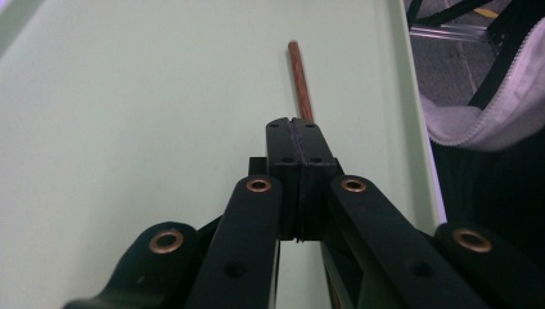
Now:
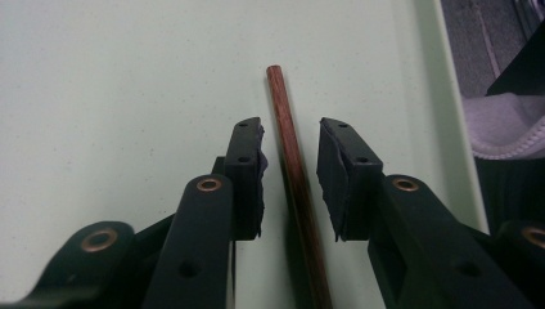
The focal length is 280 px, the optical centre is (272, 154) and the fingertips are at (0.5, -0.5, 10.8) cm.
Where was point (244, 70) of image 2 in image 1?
[271, 44]
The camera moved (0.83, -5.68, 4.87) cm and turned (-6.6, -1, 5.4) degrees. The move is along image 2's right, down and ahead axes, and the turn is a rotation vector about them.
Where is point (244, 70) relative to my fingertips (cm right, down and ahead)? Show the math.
Same point in image 1: (271, 44)
Lens distortion: small
Corrected for the turn = (271, 44) rotated by (6.6, 1, -5.4) degrees = (263, 5)
Shift in y = 5 − 70 = -65 px
Pixels from centre = 5 − 154 = -149 px
Depth = (focal length × move down − pixels from centre × move ahead) / shift = (280 × (-5.68) − (-149) × 4.87) / (-65) = (-1590.4 − (-725.63)) / (-65) = -864.77 / (-65) = 13.3 cm
Right of the camera = (x − centre x) × depth / focal length = (244 − 272) × 13.3 / 280 = -1.3 cm
Down from the camera = (y − centre y) × depth / focal length = (70 − 154) × 13.3 / 280 = -4.0 cm
From the fingertips = (right, down, depth) − fingertips = (-1.3, -4.0, 13.3) − (0.5, -0.5, 10.8) = (-1.8, -3.5, 2.5) cm
Is that point where the fingertips would close? no
